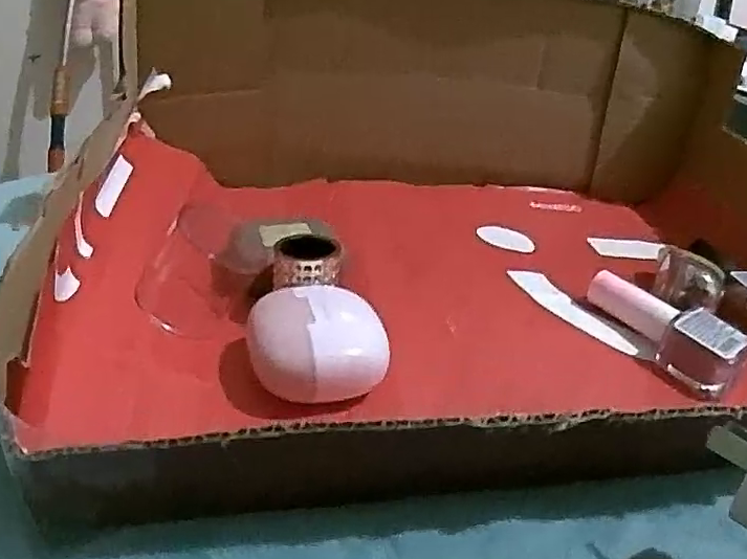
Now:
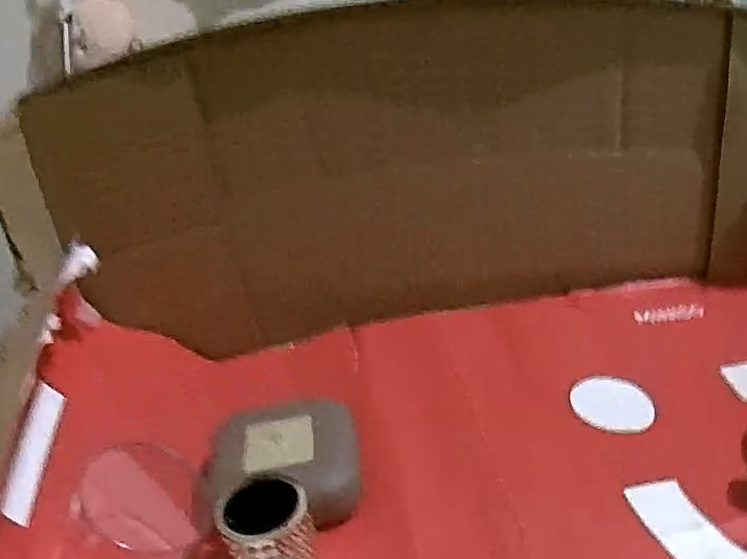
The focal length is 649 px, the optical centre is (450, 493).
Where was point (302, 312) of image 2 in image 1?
[295, 164]
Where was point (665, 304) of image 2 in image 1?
[554, 201]
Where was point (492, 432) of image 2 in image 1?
[423, 238]
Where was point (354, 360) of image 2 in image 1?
[329, 197]
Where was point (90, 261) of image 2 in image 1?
[166, 83]
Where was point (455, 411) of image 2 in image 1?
[398, 227]
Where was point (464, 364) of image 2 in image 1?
[406, 208]
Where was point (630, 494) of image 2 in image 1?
[513, 274]
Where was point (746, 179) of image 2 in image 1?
[626, 125]
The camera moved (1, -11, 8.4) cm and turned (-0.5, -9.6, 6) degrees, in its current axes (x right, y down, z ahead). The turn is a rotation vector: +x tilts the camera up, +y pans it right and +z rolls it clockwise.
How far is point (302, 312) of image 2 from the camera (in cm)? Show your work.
In image 1: (295, 164)
Lens distortion: too large to triangulate
Depth by eye: about 26.1 cm
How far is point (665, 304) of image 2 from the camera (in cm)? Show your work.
In image 1: (554, 201)
Lens distortion: too large to triangulate
Depth by eye: about 27.9 cm
